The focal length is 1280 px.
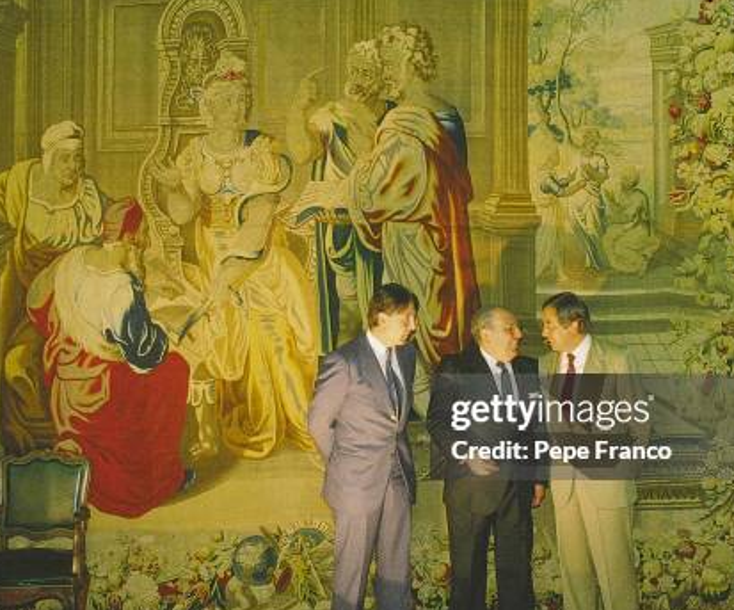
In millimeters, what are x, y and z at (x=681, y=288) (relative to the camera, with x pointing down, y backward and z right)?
(-90, -7140, 1747)

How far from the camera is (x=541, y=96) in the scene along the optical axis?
7.13 metres

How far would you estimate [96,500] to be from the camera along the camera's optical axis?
7245 millimetres

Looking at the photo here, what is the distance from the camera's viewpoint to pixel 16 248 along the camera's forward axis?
7263 mm

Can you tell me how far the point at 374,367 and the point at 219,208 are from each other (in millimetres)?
1569

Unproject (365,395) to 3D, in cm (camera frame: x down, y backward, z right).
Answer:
(44, -620, -1)

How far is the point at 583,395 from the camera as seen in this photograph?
21.9 feet

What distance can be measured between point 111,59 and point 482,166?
2204 mm

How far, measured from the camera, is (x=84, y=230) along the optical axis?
23.8 feet

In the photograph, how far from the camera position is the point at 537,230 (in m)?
7.15

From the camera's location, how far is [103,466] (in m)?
7.25

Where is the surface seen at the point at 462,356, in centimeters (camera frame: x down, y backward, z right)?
(27, -667, 50)

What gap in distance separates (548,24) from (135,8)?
92.0 inches

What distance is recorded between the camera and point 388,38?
23.5 feet

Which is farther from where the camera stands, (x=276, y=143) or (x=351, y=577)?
(x=276, y=143)

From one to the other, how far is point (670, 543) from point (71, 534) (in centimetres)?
332

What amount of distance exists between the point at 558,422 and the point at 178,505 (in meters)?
2.20

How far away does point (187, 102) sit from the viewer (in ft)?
23.8

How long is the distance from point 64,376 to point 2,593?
4.71 feet

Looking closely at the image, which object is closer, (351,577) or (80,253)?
(351,577)
